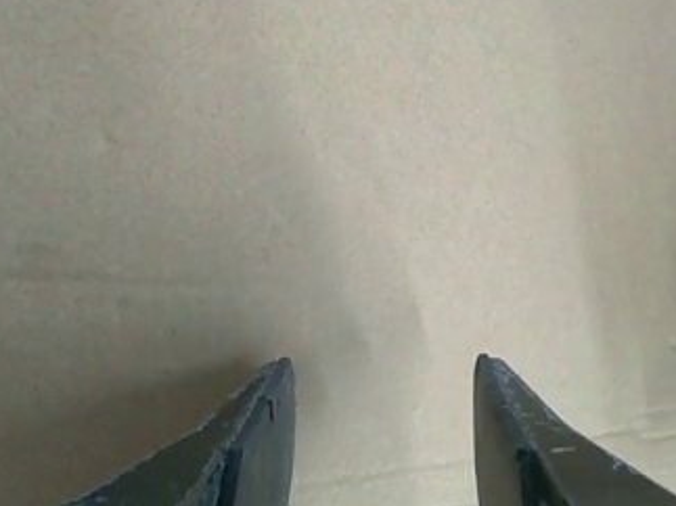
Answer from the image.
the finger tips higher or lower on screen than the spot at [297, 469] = higher
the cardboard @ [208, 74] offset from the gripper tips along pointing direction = 3.7 cm
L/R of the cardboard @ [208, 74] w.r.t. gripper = left
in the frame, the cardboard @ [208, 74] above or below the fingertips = above
